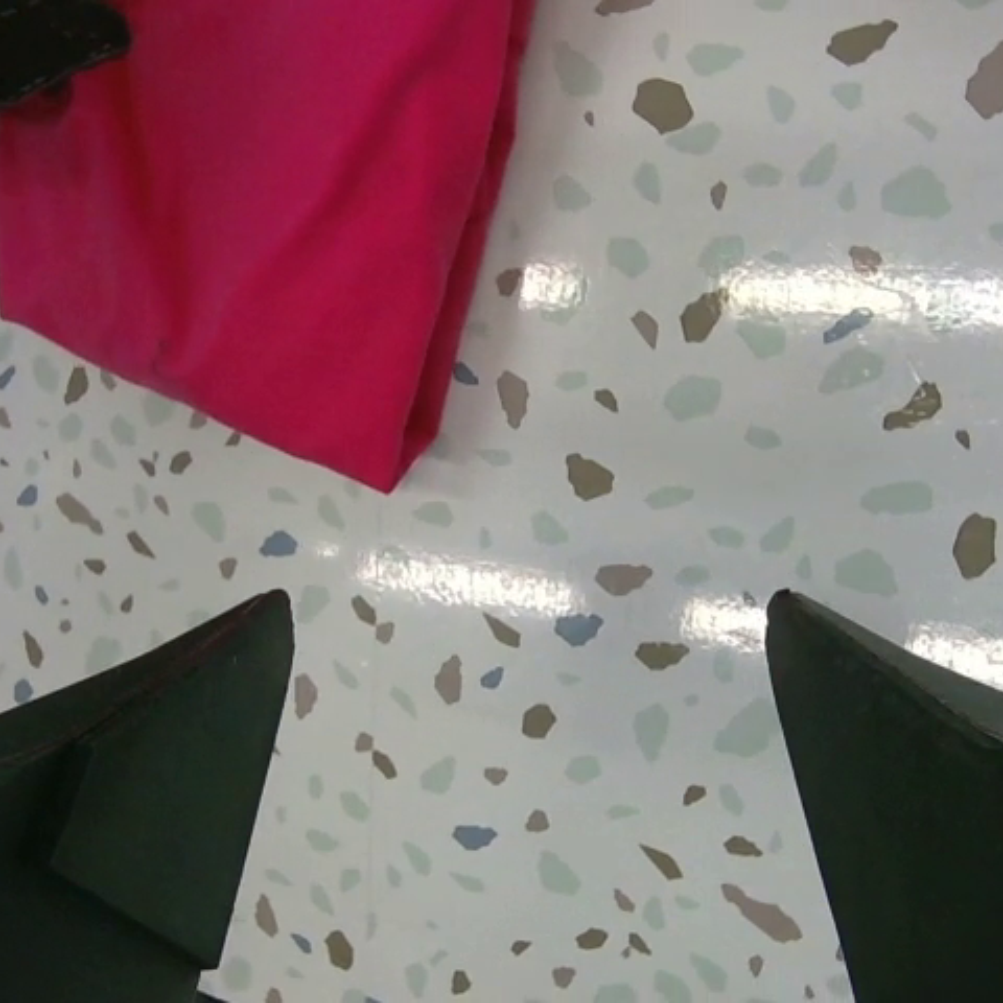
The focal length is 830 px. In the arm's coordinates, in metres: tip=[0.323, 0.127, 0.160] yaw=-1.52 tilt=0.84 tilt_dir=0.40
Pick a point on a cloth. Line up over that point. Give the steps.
Cloth: at (241, 218)
Where the gripper would land: (682, 527)
Gap right in the image ≈ -0.151 m
Gap up in the image ≈ 0.109 m
Image right, in the arm's axes = (cos(yaw), sin(yaw)) = (cos(-1.52), sin(-1.52)) = (0.051, -0.999)
Image up, in the arm's axes = (-sin(yaw), cos(yaw)) = (0.999, 0.051)
Move = gap right * image right + gap up * image up = -0.151 * (0.051, -0.999) + 0.109 * (0.999, 0.051) = (0.101, 0.156) m
Target = tip + move = (0.323, 0.127) + (0.101, 0.156) = (0.424, 0.283) m
Distance to move = sqrt(0.101^2 + 0.156^2) = 0.186 m
Already lined up (within 0.02 m)? 0.186 >= 0.02, so no
